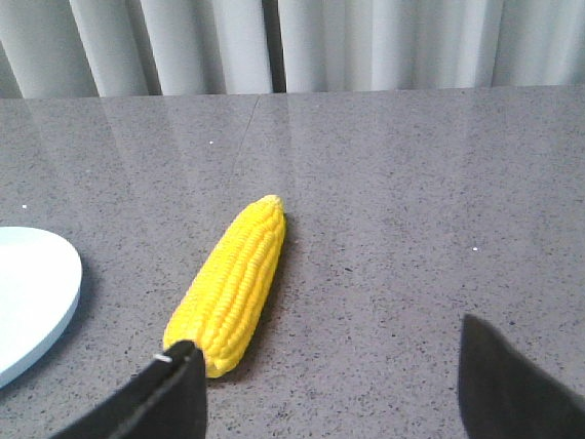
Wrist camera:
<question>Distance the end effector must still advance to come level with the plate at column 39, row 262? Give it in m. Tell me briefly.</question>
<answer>The plate at column 39, row 262 is 0.278 meters ahead.</answer>
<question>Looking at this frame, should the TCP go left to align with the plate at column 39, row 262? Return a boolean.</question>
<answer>true</answer>
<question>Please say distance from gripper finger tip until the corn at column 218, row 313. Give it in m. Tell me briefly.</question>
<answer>0.203 meters away.</answer>
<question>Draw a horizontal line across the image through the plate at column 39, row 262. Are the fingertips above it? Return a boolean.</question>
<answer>False.</answer>
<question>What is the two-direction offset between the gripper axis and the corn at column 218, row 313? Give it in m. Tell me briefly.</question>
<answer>Move 0.069 meters to the left and 0.082 meters down.</answer>
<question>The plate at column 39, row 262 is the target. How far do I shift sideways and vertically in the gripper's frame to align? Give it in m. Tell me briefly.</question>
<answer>Shift 0.236 meters to the left and 0.095 meters down.</answer>
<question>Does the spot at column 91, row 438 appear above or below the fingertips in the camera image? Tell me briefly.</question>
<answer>In the camera image, the spot at column 91, row 438 is below the fingertips.</answer>
